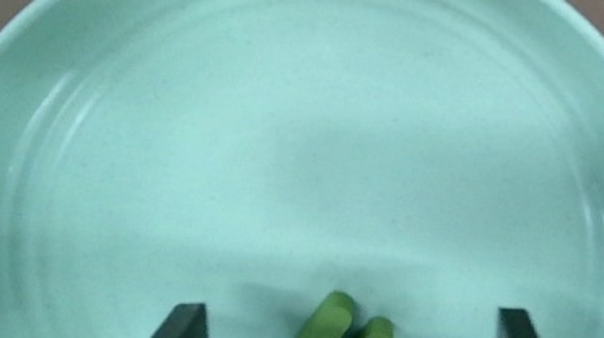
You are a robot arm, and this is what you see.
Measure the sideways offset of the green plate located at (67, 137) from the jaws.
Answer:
0.076 metres left, more or less.
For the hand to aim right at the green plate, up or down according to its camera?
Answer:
In the picture, up.
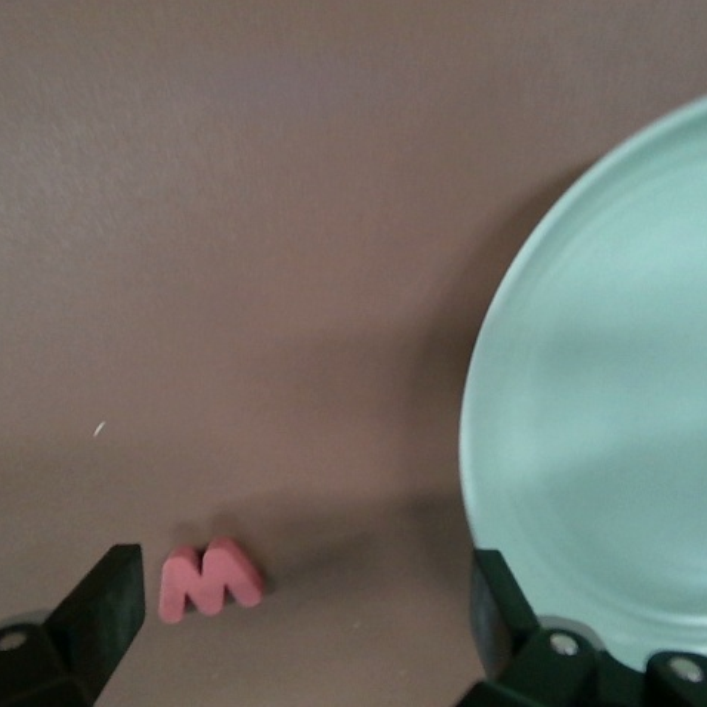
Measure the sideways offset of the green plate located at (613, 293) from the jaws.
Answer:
0.095 metres right, more or less.
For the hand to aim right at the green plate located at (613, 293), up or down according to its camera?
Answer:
In the picture, up.
